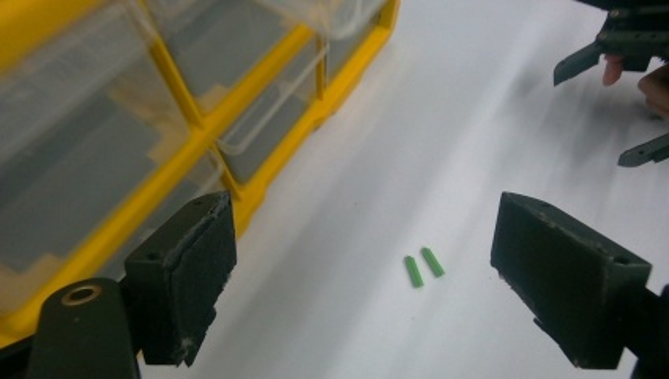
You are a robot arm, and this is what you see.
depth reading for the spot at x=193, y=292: 2.9 in.
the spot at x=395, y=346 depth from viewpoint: 10.2 in.
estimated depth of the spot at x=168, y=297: 2.5 in.
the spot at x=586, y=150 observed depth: 13.4 in.
